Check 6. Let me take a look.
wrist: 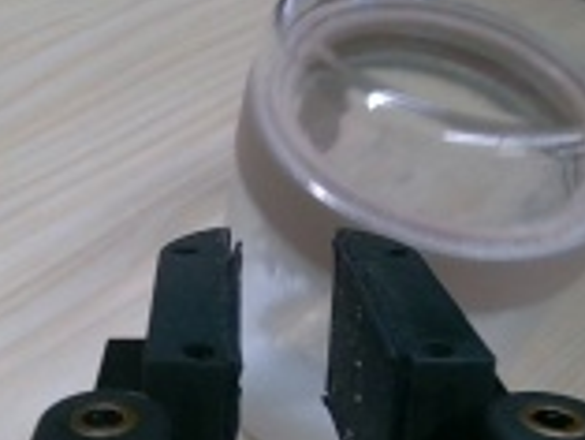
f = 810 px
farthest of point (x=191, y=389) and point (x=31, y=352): point (x=31, y=352)
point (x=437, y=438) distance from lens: 3.1 in
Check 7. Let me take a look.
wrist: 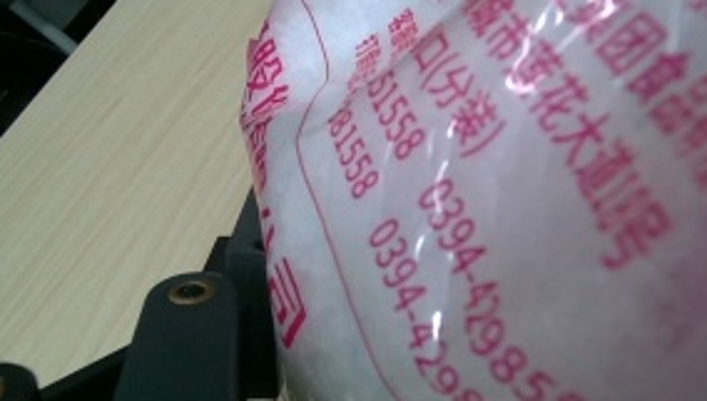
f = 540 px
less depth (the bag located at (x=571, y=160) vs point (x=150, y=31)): the bag located at (x=571, y=160)
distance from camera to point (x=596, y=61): 2.1 in
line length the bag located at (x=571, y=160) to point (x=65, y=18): 64.9 in
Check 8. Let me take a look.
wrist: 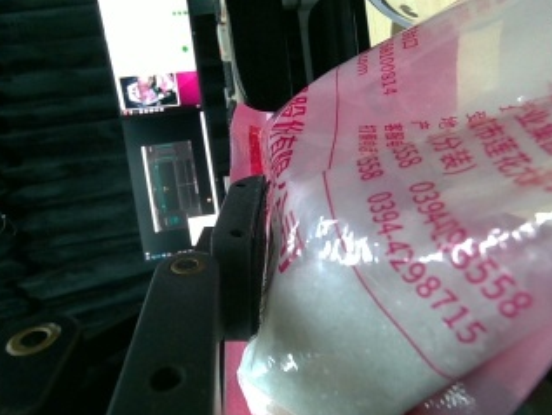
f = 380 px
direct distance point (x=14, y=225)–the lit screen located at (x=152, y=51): 55.9 in
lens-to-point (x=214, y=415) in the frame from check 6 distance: 3.1 in
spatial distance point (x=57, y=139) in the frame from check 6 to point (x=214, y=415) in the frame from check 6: 8.5 in
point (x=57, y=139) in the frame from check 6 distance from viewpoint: 10.9 in
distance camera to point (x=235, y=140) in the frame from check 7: 10.8 in
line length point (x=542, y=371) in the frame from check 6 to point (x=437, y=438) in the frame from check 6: 7.0 in
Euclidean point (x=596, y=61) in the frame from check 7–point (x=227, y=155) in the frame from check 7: 9.3 in
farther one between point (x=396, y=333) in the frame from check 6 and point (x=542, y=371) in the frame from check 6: point (x=542, y=371) in the frame from check 6
